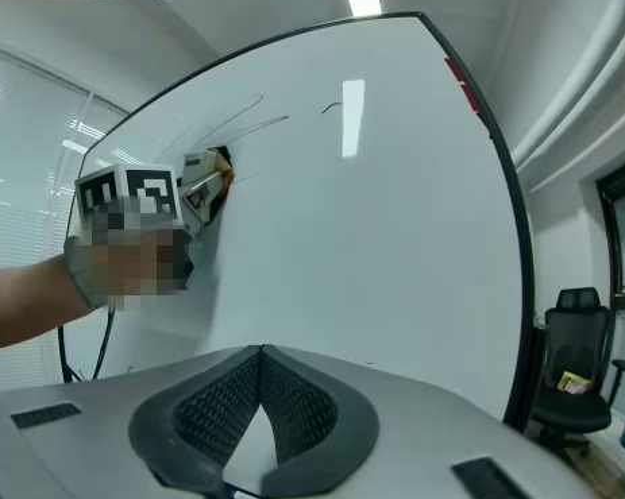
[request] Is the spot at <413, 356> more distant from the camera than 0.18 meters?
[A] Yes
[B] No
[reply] A
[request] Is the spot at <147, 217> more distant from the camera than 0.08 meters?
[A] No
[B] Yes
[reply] B
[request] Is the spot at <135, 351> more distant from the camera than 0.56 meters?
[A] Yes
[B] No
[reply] B
